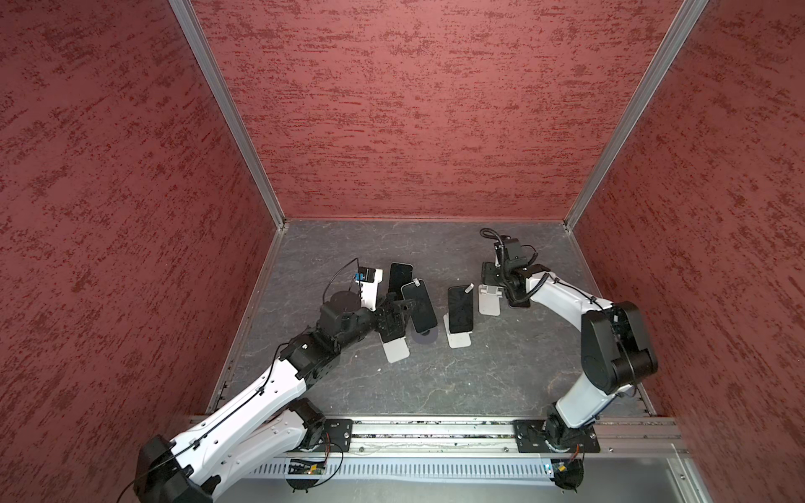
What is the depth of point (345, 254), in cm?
112.8
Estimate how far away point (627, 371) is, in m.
0.476
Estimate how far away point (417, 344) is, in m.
0.909
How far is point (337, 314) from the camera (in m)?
0.531
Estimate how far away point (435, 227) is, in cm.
122.0
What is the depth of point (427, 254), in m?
1.128
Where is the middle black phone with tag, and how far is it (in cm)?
(461, 298), 85.5 cm
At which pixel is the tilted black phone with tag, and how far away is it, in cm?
(416, 293), 85.9 cm
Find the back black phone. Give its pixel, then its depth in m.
(399, 273), 0.944 m
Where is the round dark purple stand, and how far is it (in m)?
(427, 337), 0.924 m
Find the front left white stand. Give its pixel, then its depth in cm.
(396, 349), 88.8 cm
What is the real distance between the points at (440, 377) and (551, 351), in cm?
34.2
